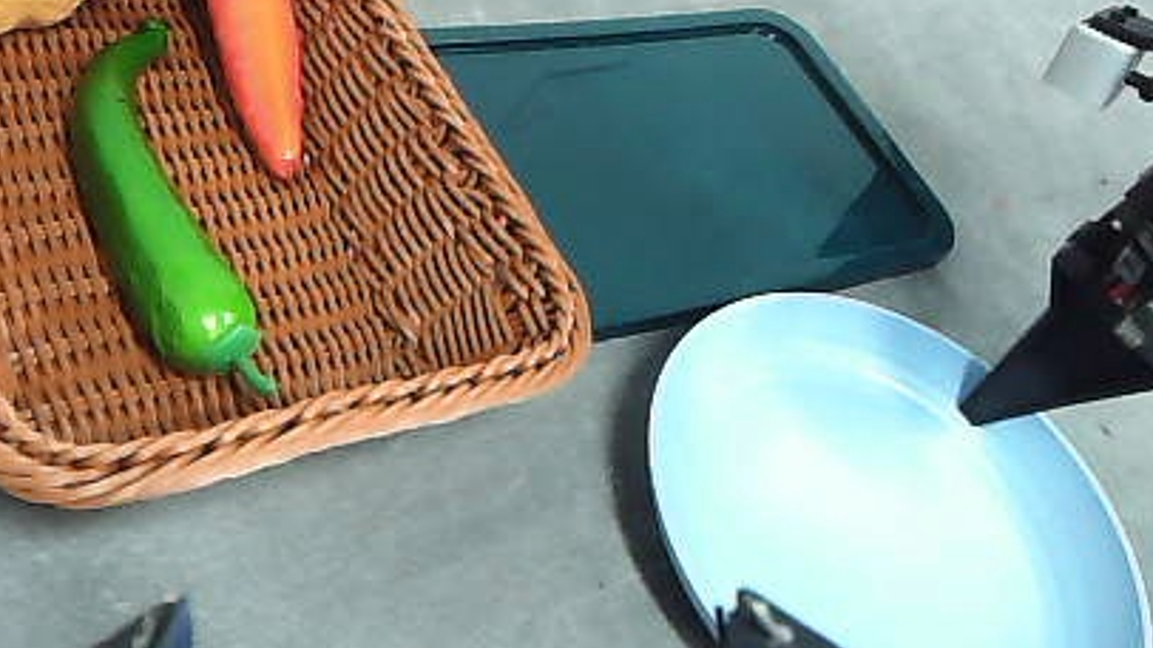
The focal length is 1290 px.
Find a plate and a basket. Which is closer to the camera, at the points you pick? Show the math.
Plate: at (895, 518), depth ≈ 48.2 cm
Basket: at (470, 177), depth ≈ 43.0 cm
Comparison: 43.0 < 48.2
Closer to the camera: basket
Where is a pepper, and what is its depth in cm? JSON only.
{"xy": [154, 217], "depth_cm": 39.0}
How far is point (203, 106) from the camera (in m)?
0.464
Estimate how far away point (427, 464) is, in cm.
42.1
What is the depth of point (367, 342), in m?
0.434
